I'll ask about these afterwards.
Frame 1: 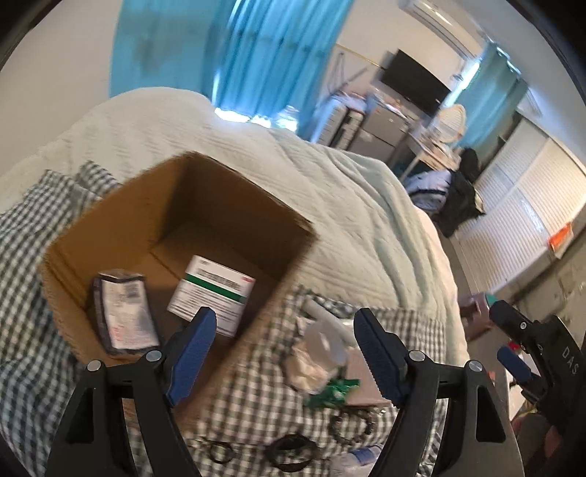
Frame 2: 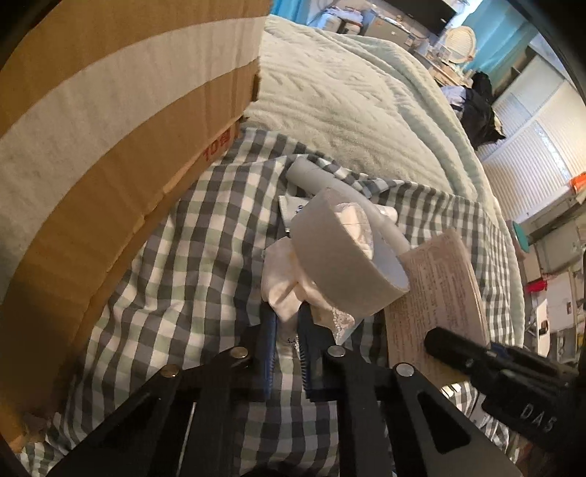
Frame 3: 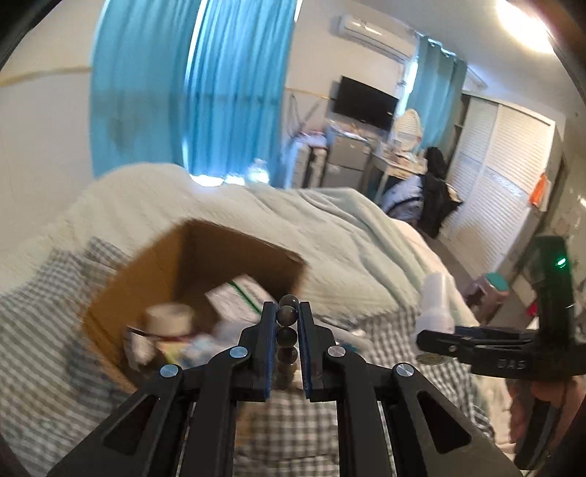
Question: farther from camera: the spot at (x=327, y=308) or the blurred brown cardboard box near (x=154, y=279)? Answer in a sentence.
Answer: The more distant is the spot at (x=327, y=308).

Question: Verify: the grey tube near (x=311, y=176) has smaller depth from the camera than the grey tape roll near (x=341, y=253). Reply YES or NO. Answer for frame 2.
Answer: NO

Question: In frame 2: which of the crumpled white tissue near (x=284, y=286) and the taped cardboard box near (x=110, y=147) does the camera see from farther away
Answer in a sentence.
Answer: That would be the crumpled white tissue.

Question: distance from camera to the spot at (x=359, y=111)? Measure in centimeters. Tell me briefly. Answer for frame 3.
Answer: About 203.5 centimeters from the camera.

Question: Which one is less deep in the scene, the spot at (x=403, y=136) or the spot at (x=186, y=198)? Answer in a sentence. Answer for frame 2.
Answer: The spot at (x=186, y=198) is closest.

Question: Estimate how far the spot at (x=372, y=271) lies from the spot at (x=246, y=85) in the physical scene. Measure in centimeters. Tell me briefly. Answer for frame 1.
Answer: Around 236.0 centimeters.

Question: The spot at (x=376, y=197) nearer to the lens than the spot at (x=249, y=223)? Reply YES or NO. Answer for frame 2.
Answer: NO

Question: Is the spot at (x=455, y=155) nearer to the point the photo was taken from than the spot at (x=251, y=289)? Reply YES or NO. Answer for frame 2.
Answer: NO

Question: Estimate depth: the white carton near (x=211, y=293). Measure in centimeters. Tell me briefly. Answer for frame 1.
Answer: Close to 23.9 centimeters.

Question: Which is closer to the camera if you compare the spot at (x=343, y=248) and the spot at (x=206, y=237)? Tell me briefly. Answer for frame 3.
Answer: Looks like the spot at (x=206, y=237).

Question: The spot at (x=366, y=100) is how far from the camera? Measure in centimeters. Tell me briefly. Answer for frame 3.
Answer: 195.3 centimeters, roughly.

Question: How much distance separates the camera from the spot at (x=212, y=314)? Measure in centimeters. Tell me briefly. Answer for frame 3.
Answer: Approximately 36.9 centimeters.

